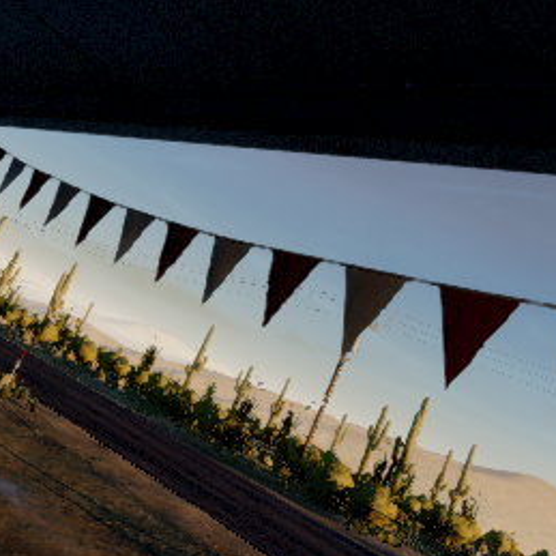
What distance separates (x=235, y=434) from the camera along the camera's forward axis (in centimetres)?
3133

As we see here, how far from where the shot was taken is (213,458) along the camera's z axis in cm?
2677

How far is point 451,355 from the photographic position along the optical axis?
2785 mm

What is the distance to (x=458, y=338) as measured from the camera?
9.18 feet

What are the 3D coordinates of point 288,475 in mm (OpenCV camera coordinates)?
(282, 7716, 28716)

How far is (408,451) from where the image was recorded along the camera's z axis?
54.7 meters

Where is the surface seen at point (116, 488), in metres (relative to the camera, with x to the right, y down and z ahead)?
(-2.90, 3.62, 12.42)

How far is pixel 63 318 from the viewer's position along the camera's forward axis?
6137 centimetres

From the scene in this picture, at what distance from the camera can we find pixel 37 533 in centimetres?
821

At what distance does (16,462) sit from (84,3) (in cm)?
881

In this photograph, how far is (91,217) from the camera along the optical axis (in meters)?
4.88

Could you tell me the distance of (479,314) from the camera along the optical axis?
2.78 m

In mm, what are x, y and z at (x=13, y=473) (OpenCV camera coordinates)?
(-3961, 2834, 10328)
